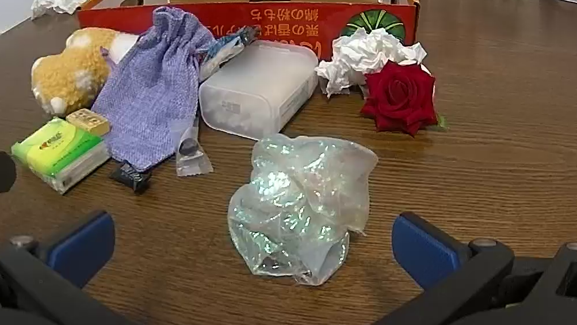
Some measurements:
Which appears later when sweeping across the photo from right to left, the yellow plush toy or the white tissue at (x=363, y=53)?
the yellow plush toy
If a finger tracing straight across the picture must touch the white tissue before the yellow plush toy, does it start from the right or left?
right
